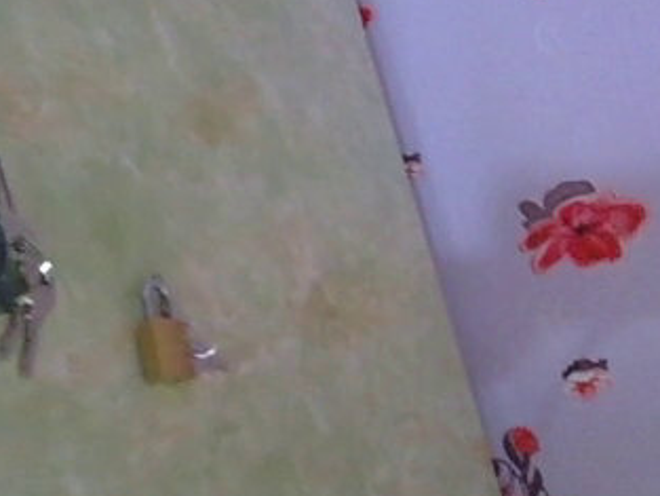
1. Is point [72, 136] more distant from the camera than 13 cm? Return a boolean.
true
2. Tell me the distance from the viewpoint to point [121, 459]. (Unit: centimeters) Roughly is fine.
~30 cm
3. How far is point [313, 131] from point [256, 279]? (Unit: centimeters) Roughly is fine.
~19 cm
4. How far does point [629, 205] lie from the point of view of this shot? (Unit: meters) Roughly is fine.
~0.76 m
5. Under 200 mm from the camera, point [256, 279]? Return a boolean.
false
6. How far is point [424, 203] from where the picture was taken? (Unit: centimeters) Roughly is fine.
~84 cm
